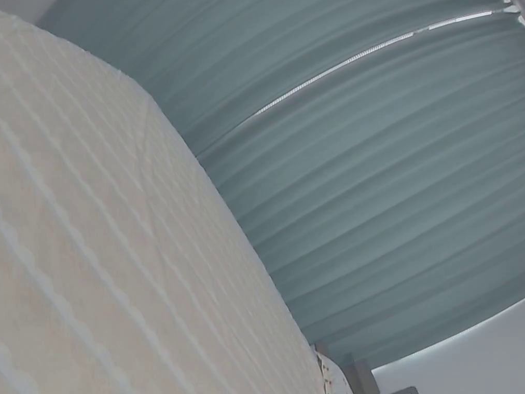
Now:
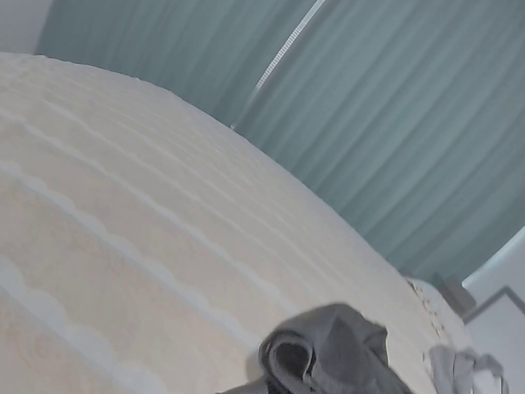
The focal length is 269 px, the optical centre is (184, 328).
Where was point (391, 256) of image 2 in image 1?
[311, 325]
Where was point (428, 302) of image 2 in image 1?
[330, 383]
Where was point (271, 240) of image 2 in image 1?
[112, 326]
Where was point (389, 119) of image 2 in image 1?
[355, 199]
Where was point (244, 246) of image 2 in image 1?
[49, 342]
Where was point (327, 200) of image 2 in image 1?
[266, 255]
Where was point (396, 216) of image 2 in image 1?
[327, 291]
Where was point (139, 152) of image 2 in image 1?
out of view
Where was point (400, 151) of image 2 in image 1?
[353, 232]
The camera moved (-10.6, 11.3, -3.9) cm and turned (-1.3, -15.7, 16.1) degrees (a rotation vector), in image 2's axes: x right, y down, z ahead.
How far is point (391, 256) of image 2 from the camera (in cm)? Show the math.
In image 1: (311, 325)
Lens distortion: too large to triangulate
Estimated depth ~ 136.7 cm
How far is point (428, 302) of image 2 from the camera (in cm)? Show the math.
In image 1: (330, 383)
Lens distortion: too large to triangulate
Estimated depth ~ 95.9 cm
